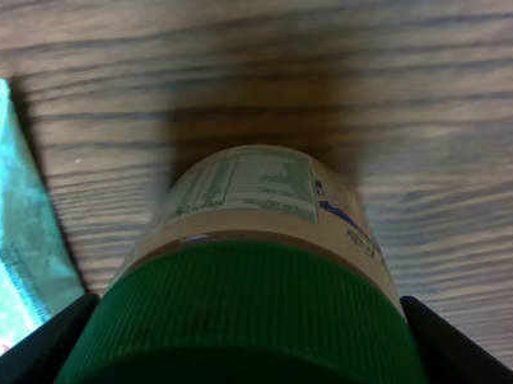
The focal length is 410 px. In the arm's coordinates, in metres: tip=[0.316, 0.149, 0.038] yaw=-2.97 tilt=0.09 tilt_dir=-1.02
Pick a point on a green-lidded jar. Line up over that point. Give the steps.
Green-lidded jar: pixel (250, 309)
Spot straight below the gripper: (258, 223)
Gap right in the image ~ 0.001 m
Gap up in the image ~ 0.026 m (measured in the arm's xy plane; from this camera angle, the point appears below the landing spot)
Image right, in the arm's axes = (cos(yaw), sin(yaw)) = (cos(-2.97), sin(-2.97)) = (-0.985, -0.171)
Image up, in the arm's axes = (-sin(yaw), cos(yaw)) = (0.171, -0.985)
Move = gap right * image right + gap up * image up = 0.001 * (-0.985, -0.171) + 0.026 * (0.171, -0.985) = (0.003, -0.026) m
Goal = tip + move = (0.316, 0.149) + (0.003, -0.026) = (0.319, 0.123) m
Length of the move = sqrt(0.003**2 + (-0.026)**2) = 0.026 m
Lined up already (within 0.02 m)? 0.026 >= 0.02, so no
